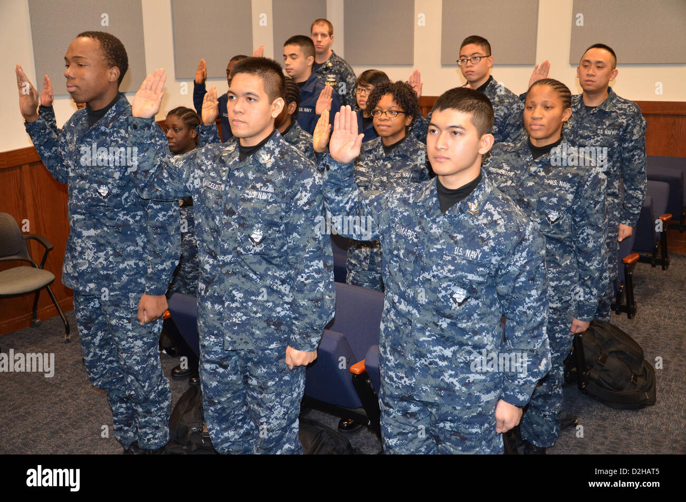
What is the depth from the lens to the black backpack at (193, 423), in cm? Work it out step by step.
Opposite edges: (191, 385), (208, 453)
Real span across the view: about 36.1 cm
Apparent span = sqrt((208 - 191)^2 + (453 - 385)^2) = 70 px
Focal length: about 620 px
Distance = focal length * real span / apparent span = 620 * 36.1 / 70 = 319.7 cm
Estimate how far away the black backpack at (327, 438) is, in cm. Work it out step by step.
Opposite edges: (302, 452), (356, 452)
Real span across the view: about 26.3 cm
Apparent span = 356 - 302 = 54 px
Distance = focal length * real span / apparent span = 620 * 26.3 / 54 = 302.0 cm
